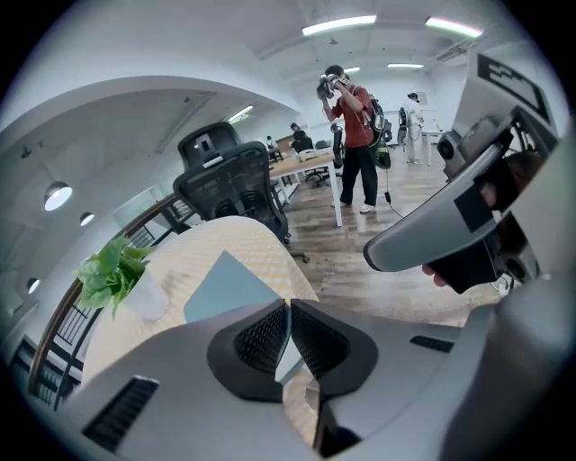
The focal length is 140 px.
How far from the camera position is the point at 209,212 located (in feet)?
2.330

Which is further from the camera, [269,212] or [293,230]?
[293,230]

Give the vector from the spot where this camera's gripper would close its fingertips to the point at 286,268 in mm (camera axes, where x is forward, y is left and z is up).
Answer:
(127, 9, -12)

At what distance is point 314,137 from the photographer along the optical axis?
14.228ft

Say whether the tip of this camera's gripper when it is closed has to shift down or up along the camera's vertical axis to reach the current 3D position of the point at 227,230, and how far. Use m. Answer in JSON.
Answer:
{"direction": "up", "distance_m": 0.058}

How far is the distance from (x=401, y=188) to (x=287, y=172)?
1.748 m

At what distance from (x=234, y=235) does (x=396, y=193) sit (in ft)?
7.052

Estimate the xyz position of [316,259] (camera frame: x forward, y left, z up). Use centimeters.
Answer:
(119.2, -25.9, -24.8)

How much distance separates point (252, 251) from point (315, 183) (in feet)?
9.642

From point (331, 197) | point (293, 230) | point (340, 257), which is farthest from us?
point (331, 197)

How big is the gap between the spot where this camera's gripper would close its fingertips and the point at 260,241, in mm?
237

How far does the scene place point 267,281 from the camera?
22.5 cm

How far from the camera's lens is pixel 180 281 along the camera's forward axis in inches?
11.83

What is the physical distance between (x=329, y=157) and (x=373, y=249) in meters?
1.261

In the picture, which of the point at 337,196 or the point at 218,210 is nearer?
the point at 218,210

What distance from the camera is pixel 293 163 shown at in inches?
52.44

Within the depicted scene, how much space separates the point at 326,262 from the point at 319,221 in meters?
0.675

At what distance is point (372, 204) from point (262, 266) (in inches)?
64.08

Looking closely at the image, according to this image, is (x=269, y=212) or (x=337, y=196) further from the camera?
(x=337, y=196)

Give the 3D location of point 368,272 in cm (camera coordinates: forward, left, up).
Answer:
(90.8, -60.6, -30.1)

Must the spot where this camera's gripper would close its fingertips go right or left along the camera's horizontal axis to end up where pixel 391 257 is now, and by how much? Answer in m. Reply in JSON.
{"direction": "right", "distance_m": 0.050}

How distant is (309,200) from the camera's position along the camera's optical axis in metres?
2.282

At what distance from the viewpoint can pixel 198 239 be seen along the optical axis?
1.602 ft

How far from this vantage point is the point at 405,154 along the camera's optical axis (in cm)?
285.0

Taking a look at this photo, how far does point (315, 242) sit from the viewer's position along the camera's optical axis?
1377 mm

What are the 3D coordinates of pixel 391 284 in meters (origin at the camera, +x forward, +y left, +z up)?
(0.757, -0.710, -0.360)

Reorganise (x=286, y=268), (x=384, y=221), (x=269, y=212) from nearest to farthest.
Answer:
(x=286, y=268)
(x=269, y=212)
(x=384, y=221)
